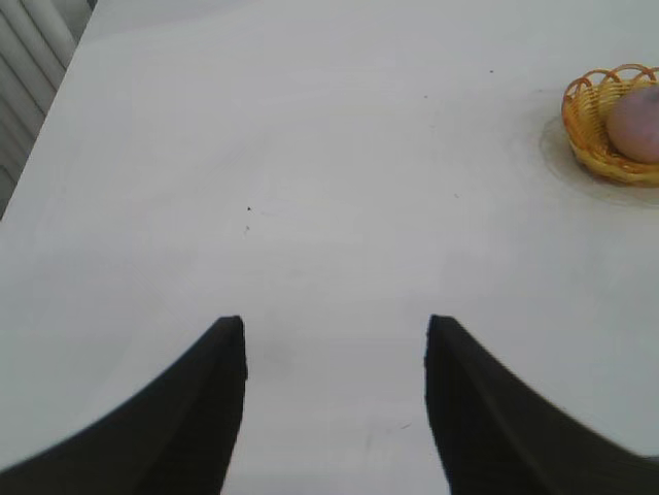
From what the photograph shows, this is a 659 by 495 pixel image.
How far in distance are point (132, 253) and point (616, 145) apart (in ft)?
1.320

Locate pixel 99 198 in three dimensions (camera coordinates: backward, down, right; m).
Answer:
(-0.447, -0.030, -0.198)

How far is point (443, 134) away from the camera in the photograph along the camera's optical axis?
19.04 inches

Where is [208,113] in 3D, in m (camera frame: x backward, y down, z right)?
(-0.506, -0.114, -0.121)

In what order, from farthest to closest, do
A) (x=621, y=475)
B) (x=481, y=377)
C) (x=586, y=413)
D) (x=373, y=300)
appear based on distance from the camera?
(x=373, y=300)
(x=586, y=413)
(x=481, y=377)
(x=621, y=475)

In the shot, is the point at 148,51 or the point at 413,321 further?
the point at 148,51

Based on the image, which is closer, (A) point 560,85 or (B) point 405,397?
(B) point 405,397

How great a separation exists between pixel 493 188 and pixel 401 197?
78 millimetres

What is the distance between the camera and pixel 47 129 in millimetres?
500

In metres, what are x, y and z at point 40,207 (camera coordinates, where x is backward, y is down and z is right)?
(-0.443, -0.021, -0.244)

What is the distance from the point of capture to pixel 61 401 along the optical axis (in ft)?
1.139

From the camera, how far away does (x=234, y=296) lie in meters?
0.390

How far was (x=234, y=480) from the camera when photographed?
0.317m

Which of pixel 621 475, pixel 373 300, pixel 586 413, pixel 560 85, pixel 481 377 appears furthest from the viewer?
pixel 560 85

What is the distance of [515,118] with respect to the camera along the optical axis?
0.494 meters

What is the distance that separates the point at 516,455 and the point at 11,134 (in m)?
0.736

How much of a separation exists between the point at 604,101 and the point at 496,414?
1.492ft

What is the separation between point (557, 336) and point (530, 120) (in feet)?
0.717

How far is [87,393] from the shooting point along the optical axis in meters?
0.350

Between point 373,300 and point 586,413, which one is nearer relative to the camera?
point 586,413

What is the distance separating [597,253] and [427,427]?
0.622ft

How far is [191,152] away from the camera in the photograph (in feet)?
1.564

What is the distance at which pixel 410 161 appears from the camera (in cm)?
46.4
